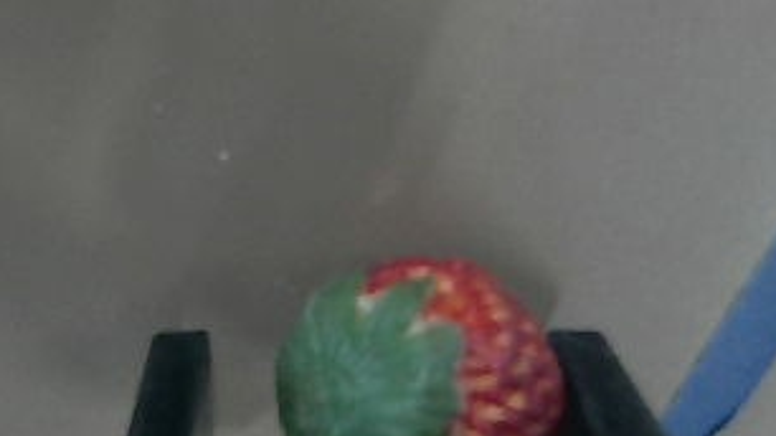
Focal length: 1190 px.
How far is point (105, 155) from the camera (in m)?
0.14
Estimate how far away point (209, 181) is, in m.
0.14
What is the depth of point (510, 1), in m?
0.13
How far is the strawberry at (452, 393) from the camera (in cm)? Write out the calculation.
Actual span ≈ 3.1 cm
Opposite edges: (280, 398), (564, 390)
Apparent span = √((564 − 280)² + (398 − 390)²) = 284 px
Depth = focal length × actual span ÷ apparent span = 1190 × 3.1 ÷ 284 = 13.0 cm
